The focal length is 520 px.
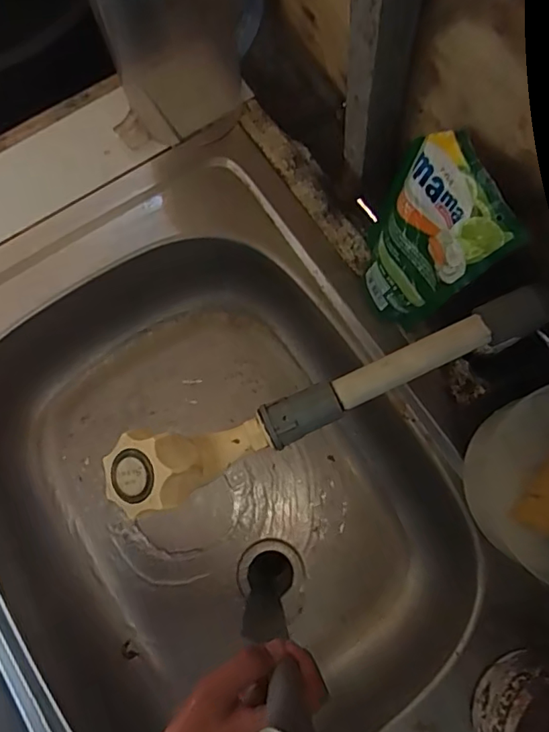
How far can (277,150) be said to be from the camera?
54.0 cm

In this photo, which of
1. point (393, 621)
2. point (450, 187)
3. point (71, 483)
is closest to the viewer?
point (450, 187)

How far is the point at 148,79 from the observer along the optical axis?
22.54 inches

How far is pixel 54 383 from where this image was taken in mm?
560

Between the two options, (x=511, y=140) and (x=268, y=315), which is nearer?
(x=511, y=140)

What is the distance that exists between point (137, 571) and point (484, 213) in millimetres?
468

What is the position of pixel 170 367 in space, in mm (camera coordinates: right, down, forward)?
(-119, 1, 592)

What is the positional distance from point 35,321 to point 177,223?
6.72 inches

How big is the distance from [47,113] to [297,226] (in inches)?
11.67

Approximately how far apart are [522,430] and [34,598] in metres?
0.496

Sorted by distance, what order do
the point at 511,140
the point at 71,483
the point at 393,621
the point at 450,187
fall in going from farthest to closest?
1. the point at 71,483
2. the point at 393,621
3. the point at 450,187
4. the point at 511,140

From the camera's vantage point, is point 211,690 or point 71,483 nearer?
point 211,690

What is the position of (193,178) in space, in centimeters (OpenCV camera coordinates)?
(-8.4, -19.3, 53.8)

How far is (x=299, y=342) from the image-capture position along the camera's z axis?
1.959 ft

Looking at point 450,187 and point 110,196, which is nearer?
point 450,187

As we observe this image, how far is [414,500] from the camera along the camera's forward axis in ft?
1.809

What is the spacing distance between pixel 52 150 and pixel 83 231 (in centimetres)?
10.7

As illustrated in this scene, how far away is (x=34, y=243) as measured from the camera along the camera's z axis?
518 mm

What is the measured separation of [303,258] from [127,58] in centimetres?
29.1

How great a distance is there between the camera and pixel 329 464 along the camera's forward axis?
571 mm

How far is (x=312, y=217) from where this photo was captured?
526mm

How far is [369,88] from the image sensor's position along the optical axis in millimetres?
374

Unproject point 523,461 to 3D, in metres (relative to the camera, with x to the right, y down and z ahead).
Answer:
(0.200, 0.076, 0.418)
